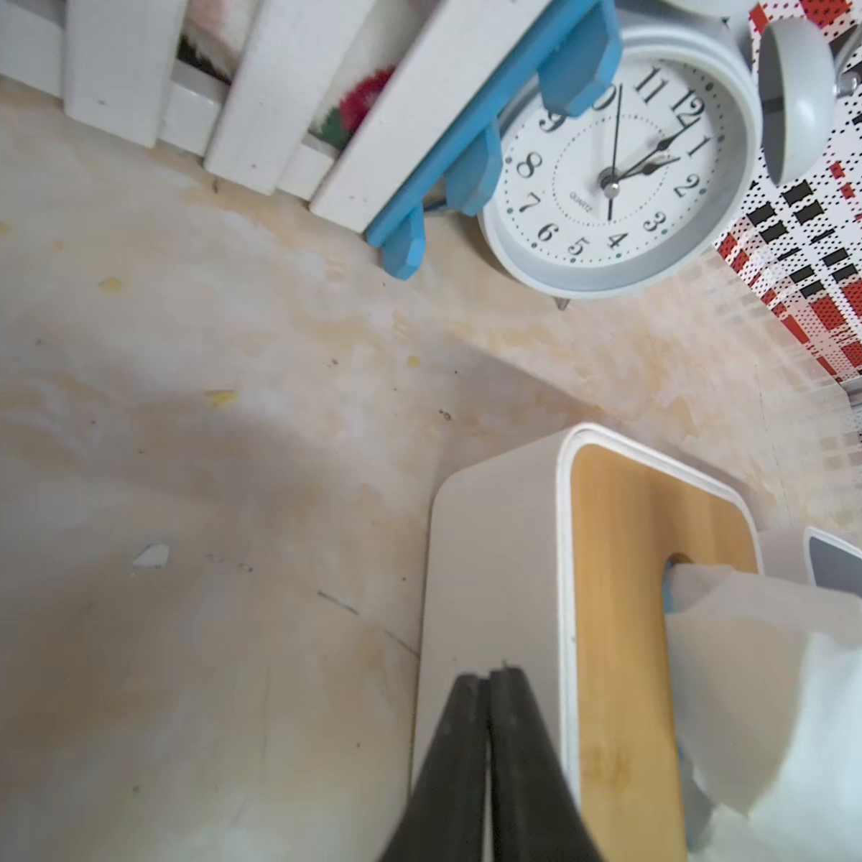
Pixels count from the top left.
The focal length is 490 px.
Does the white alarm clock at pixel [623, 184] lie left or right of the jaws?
Right, I think.
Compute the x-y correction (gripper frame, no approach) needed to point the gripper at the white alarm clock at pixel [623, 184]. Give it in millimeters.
Go 54 millimeters to the right and 82 millimeters up.
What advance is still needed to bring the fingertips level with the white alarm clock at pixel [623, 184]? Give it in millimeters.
146 millimeters ahead.
